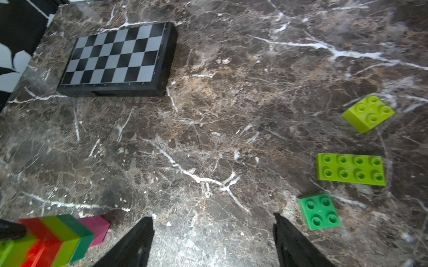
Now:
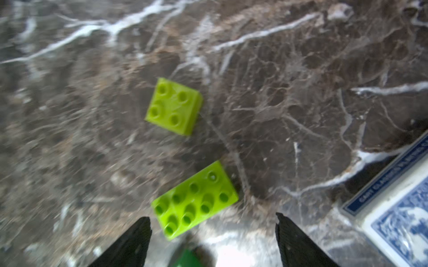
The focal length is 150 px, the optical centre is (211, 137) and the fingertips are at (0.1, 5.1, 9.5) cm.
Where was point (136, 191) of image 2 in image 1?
[303, 143]
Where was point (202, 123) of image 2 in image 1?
[373, 131]
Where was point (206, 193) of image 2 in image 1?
[366, 168]
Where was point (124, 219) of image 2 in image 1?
[285, 152]
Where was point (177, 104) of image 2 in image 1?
[379, 112]
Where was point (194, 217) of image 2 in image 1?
[349, 176]
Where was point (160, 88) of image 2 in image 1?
[373, 98]
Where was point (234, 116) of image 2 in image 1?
[401, 139]
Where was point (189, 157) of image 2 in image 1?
[352, 145]
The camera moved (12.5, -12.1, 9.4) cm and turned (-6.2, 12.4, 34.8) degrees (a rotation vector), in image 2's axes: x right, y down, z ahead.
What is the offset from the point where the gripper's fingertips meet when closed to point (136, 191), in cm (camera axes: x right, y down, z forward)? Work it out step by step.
In image 1: (303, 143)
Lens distortion: small
Without the rotation = (303, 143) rotated by (6.2, -12.4, -34.8) degrees = (250, 87)
Parallax in x = 250 − 136 = 114 px
Pixels from centre = 250 − 211 = 39 px
Depth = (focal length × move right − pixels from centre × move ahead) / parallax = (150 × 12.5 − 39 × 9.4) / 114 = (1875 − 366.6) / 114 = 1508.4 / 114 = 13.2 cm
Right of the camera ≈ -6.6 cm
Down from the camera ≈ 4.4 cm
From the fingertips = (right, down, depth) − fingertips = (-6.6, 4.4, 13.2) − (0.1, 5.1, 9.5) = (-6.7, -0.7, 3.7) cm
Between the fingers? no
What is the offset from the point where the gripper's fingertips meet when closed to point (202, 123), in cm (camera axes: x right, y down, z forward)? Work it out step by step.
In image 1: (373, 131)
Lens distortion: small
Without the rotation = (373, 131) rotated by (6.2, -12.4, -34.8) degrees = (290, 47)
Parallax in x = 290 − 202 = 88 px
Pixels from centre = 290 − 211 = 79 px
Depth = (focal length × move right − pixels from centre × move ahead) / parallax = (150 × 12.5 − 79 × 9.4) / 88 = (1875 − 742.6) / 88 = 1132.4 / 88 = 12.9 cm
Right of the camera = (x − centre x) × depth / focal length = (202 − 211) × 12.9 / 150 = -0.8 cm
Down from the camera = (y − centre y) × depth / focal length = (123 − 137) × 12.9 / 150 = -1.2 cm
From the fingertips = (right, down, depth) − fingertips = (-0.8, -1.2, 12.9) − (0.1, 5.1, 9.5) = (-0.9, -6.3, 3.4) cm
Between the fingers? no
